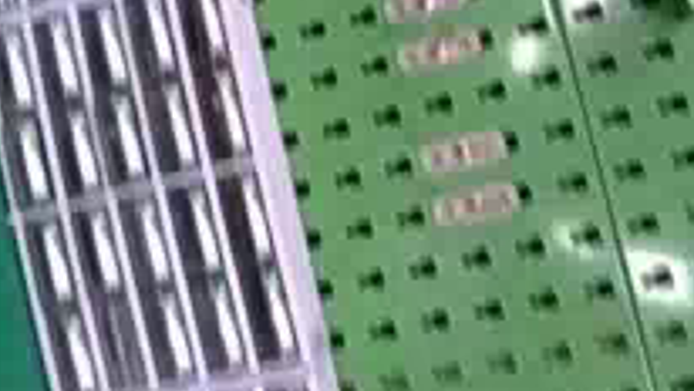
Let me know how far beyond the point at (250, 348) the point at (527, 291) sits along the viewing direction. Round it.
About 14 centimetres.
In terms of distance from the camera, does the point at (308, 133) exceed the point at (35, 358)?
Yes.
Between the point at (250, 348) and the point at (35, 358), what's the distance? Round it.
About 18 centimetres.
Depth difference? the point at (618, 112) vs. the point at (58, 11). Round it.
About 14 centimetres.
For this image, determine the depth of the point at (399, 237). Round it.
About 72 centimetres.
